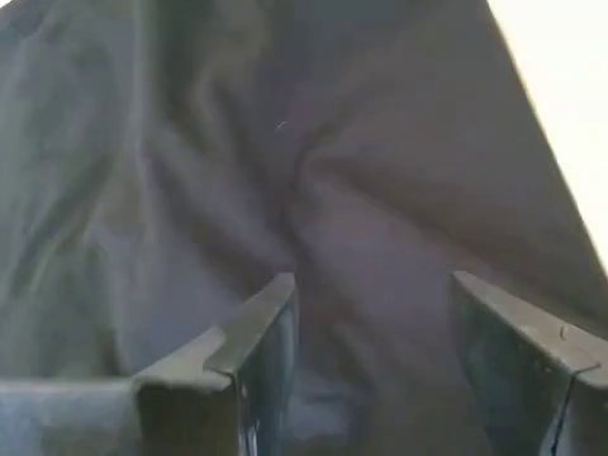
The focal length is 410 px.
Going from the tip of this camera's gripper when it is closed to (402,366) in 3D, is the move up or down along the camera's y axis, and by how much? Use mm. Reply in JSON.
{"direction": "down", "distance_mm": 30}

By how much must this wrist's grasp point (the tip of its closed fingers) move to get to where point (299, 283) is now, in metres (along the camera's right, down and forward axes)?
(-0.020, 0.003, 0.055)

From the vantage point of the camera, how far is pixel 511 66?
17.6 cm

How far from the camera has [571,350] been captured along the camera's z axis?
6.3 cm

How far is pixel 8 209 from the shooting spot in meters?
0.225

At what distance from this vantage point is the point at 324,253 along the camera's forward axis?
0.540 feet

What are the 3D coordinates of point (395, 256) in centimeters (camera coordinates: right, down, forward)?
(3.5, 1.1, 15.6)

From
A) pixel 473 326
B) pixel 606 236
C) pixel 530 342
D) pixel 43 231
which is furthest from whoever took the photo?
pixel 43 231

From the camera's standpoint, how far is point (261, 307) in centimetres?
8.4

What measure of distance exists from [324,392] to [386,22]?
0.166 metres

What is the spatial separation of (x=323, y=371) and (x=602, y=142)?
0.144 metres

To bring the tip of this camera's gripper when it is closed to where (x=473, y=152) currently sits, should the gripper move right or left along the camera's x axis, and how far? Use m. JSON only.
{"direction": "right", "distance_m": 0.051}

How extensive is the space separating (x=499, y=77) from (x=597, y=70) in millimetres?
44

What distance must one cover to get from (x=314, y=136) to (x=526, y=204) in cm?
9.4

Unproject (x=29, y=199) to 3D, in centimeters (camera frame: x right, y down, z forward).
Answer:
(-14.1, -1.5, 22.4)

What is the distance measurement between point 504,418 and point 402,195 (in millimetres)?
102

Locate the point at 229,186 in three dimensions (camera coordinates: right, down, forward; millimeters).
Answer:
(-33, -18, 188)

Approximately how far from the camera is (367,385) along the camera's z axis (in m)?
0.143

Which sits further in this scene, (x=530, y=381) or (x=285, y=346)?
(x=285, y=346)

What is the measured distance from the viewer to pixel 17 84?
25.9cm

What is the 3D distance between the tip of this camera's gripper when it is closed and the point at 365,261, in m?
0.051

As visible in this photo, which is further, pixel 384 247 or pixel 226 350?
pixel 384 247

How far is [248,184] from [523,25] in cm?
15.2

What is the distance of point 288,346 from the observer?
90 mm

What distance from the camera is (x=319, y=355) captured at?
0.493ft

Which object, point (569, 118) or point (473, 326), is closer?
point (473, 326)

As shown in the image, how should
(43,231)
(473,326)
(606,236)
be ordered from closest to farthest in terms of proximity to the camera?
(473,326)
(606,236)
(43,231)
